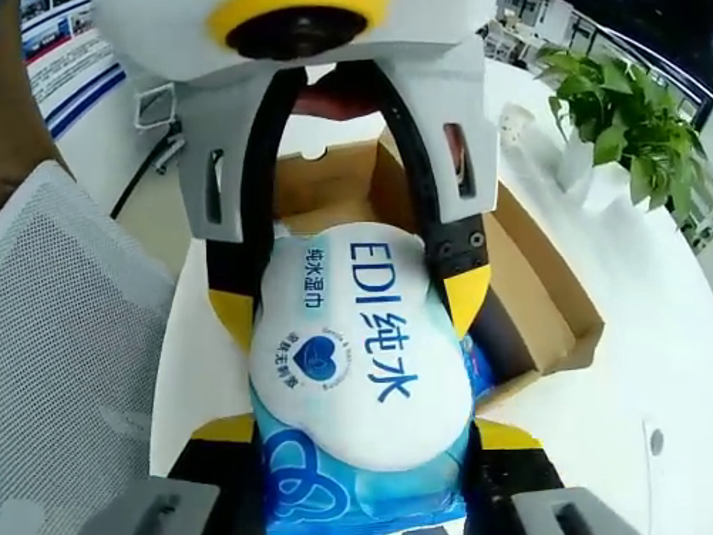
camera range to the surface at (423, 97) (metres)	0.077
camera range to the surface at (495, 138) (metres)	0.084
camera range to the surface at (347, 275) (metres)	0.117
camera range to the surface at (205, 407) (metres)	0.226
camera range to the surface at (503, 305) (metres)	0.206
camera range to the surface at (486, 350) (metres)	0.223
